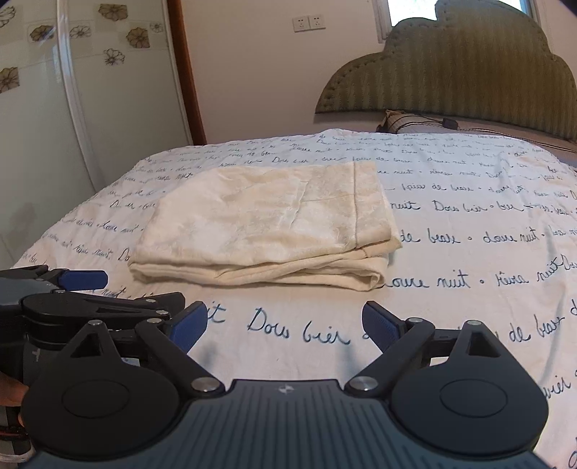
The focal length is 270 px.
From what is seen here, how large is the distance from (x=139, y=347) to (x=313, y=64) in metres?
1.523

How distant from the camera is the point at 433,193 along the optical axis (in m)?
0.340

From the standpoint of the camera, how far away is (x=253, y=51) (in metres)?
1.235

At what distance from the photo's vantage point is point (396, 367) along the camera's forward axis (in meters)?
0.063

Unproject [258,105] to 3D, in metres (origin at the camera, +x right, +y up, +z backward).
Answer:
(-0.162, 0.800, -1.422)

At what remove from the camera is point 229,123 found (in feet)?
4.999

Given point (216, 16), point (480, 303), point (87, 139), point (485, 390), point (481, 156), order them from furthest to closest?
1. point (216, 16)
2. point (87, 139)
3. point (481, 156)
4. point (480, 303)
5. point (485, 390)

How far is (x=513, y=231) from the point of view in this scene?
0.792ft

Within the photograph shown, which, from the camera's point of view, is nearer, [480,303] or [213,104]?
[480,303]

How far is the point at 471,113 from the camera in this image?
3.564 ft

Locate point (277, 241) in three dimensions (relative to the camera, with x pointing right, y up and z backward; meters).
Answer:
(-0.008, 0.002, -0.256)

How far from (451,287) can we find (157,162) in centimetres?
76.2

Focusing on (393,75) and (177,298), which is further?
(393,75)

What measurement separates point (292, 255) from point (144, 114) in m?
1.343

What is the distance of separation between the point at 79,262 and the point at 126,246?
0.089m

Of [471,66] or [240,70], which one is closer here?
[471,66]

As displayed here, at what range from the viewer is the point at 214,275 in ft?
0.796

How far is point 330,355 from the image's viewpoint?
0.576 feet

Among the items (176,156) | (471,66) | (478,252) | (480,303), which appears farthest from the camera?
(471,66)

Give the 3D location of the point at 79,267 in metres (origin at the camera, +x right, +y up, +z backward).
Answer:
(-0.300, -0.035, -0.305)

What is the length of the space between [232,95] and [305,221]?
146.5 cm

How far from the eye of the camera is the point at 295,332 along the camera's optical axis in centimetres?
19.7

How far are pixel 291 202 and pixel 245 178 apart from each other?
0.309ft
